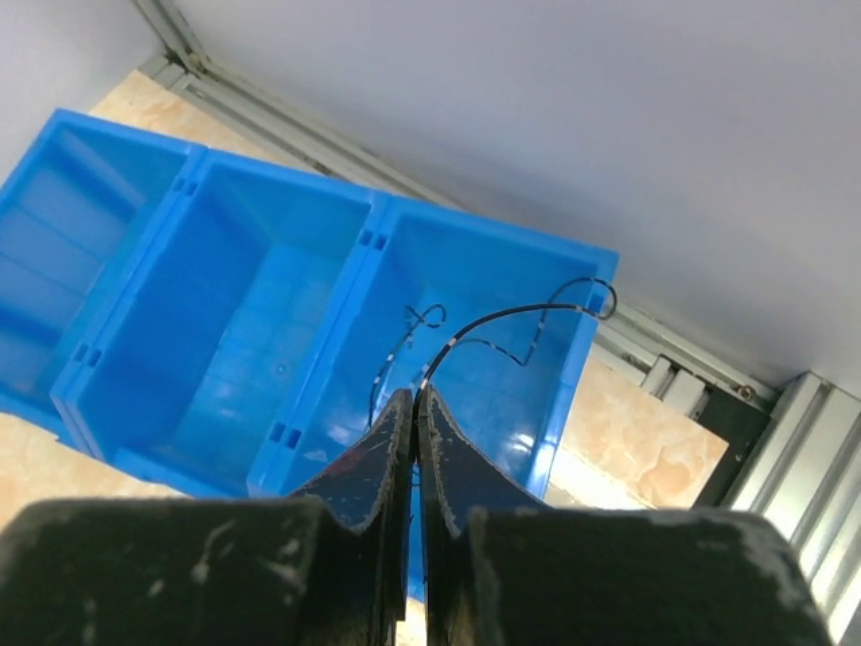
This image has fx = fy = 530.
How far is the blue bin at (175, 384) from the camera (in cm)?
37.8
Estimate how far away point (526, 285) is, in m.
0.38
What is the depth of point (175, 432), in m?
0.43
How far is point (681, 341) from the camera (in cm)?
43.2
